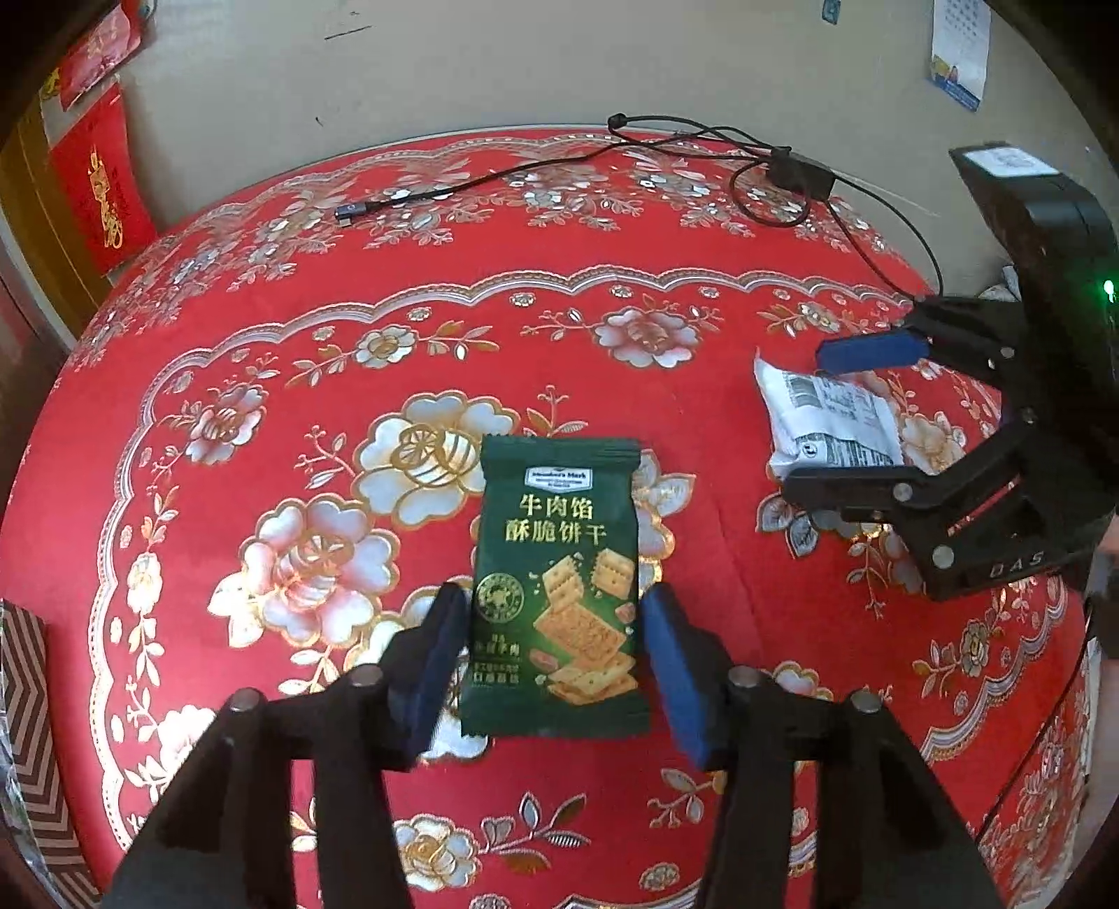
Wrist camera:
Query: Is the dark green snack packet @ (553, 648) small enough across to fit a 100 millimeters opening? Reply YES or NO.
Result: YES.
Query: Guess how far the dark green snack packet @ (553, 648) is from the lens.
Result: Roughly 0.113 meters.
